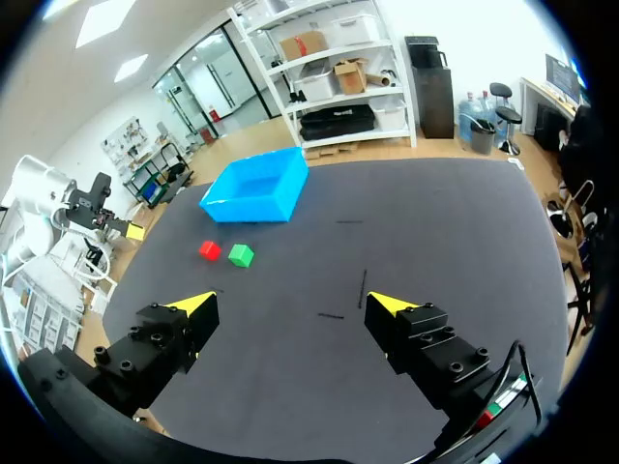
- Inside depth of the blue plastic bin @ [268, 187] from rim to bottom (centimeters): 7.2
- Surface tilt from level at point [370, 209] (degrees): 0
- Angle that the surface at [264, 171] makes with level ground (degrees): 85
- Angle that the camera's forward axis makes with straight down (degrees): 44
